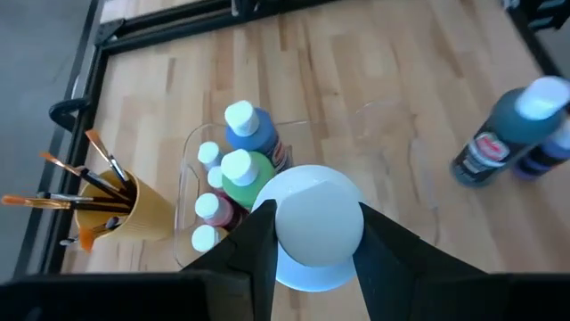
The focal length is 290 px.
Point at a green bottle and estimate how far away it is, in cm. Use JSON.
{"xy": [248, 170], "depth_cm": 24.1}
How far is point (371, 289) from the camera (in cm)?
8.3
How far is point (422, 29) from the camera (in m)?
0.467
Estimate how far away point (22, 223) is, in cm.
157.9
